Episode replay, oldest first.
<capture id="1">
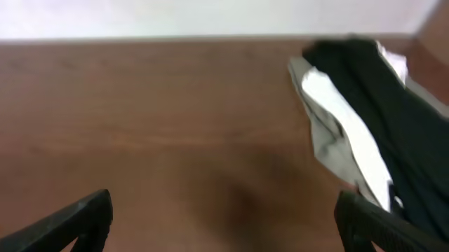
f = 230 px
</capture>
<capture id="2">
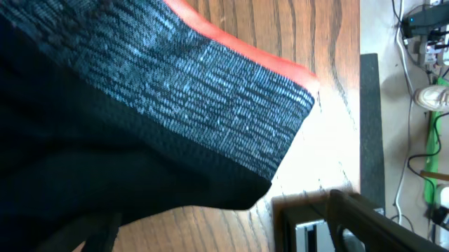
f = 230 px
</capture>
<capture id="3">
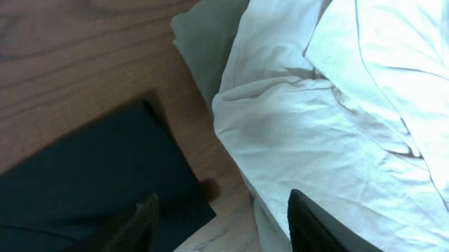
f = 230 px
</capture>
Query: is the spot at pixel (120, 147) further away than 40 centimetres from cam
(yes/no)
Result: No.
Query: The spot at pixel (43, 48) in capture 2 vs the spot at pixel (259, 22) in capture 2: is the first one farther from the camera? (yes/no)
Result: No.
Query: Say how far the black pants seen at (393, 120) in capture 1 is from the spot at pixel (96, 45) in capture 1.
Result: About 64.7 centimetres.
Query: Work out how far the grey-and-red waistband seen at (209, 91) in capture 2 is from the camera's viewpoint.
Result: About 7.8 centimetres.
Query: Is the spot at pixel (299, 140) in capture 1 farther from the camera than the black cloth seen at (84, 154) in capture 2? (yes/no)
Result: Yes.
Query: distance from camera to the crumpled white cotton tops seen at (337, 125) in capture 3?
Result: About 16.0 centimetres.
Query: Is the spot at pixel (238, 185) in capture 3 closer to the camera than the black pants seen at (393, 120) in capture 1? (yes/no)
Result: Yes.
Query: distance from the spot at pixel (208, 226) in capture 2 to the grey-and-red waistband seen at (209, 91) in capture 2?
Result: About 10.1 centimetres.
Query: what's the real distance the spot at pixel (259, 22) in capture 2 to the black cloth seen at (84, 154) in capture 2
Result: About 11.3 centimetres.
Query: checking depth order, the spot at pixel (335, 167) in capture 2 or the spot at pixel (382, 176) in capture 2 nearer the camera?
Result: The spot at pixel (335, 167) in capture 2.
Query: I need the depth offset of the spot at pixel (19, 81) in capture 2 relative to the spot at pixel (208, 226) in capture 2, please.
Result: About -6.6 centimetres.
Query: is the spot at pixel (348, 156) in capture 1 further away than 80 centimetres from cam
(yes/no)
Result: No.
